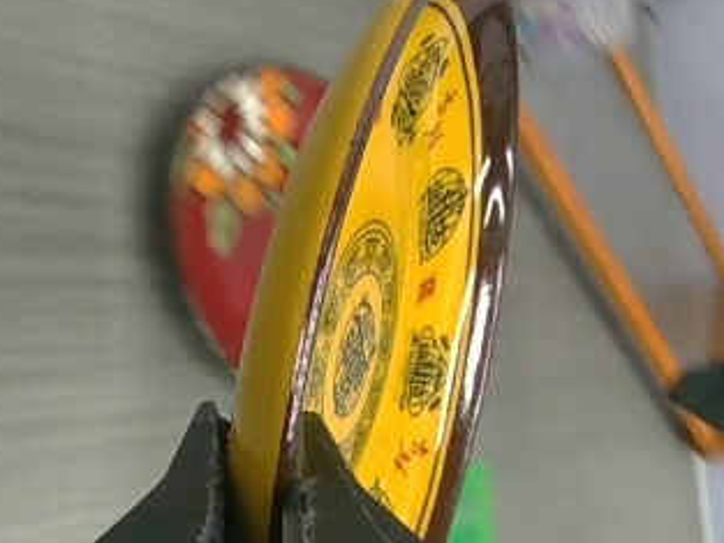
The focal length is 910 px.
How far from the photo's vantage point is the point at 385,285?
204 millimetres

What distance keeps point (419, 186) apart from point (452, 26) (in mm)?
37

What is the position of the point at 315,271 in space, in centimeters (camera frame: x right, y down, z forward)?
(-0.6, 0.0, 11.3)

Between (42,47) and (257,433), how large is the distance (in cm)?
27.5

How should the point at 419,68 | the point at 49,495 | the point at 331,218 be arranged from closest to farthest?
1. the point at 331,218
2. the point at 419,68
3. the point at 49,495

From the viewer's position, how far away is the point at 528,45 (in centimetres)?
58.4

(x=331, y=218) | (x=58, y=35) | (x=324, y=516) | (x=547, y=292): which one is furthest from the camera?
(x=547, y=292)

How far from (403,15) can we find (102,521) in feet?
0.839

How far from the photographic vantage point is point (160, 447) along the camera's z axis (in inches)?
13.98

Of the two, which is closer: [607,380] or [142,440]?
[142,440]

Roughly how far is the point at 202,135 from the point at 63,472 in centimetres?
15.1

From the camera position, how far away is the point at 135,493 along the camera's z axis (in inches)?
13.50

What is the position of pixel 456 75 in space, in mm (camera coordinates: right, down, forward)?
(20, -43, 202)

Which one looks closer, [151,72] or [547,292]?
[151,72]

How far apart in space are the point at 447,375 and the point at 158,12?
9.24 inches

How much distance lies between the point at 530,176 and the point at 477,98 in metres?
0.413

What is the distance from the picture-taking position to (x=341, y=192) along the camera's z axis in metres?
0.116

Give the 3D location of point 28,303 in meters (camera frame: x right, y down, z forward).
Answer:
(-0.120, 0.012, 0.319)

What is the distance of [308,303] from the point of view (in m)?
0.112

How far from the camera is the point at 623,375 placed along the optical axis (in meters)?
0.688

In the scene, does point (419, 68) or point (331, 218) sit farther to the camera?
point (419, 68)

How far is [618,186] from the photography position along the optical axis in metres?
0.706

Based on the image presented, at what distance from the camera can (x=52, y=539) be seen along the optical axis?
1.024 feet
